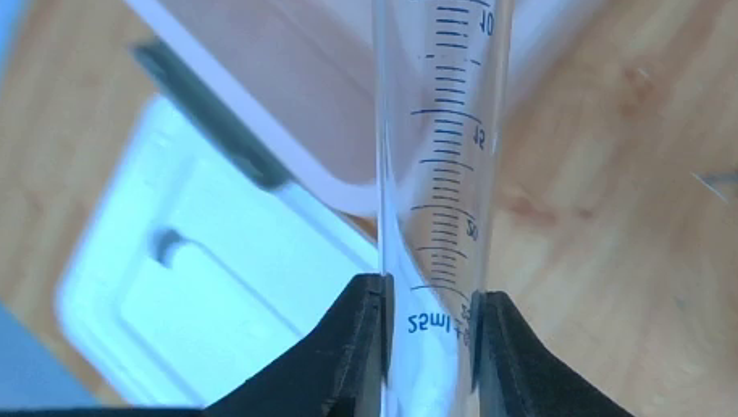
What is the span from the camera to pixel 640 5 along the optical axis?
353 millimetres

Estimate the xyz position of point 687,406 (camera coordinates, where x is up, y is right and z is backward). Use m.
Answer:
(-0.107, 0.171, -0.359)

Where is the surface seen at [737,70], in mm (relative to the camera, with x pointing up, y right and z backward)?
(70, 186, -334)

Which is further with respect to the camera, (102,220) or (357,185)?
(102,220)

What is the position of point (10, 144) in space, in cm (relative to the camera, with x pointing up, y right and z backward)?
(5.1, -28.5, -58.6)

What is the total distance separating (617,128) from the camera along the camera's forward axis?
36.4cm

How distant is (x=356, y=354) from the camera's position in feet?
0.33

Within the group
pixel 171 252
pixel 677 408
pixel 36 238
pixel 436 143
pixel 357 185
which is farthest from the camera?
pixel 36 238

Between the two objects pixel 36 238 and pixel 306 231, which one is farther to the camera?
pixel 36 238

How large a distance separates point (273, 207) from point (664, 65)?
25.8cm

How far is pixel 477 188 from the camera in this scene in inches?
5.42

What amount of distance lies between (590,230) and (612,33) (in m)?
0.11

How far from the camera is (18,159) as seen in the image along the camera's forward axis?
0.58m

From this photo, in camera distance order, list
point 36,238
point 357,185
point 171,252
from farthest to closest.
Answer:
1. point 36,238
2. point 171,252
3. point 357,185

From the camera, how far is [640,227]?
36.3 cm

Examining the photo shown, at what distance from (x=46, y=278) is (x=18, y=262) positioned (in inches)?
1.28

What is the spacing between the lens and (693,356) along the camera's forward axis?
13.97 inches

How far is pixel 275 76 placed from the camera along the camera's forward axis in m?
0.33

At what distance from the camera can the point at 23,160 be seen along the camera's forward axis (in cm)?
57.9

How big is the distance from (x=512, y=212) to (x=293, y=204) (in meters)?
0.15

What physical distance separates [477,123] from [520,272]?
280mm

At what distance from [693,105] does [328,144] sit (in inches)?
7.58

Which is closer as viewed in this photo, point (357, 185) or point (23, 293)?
point (357, 185)
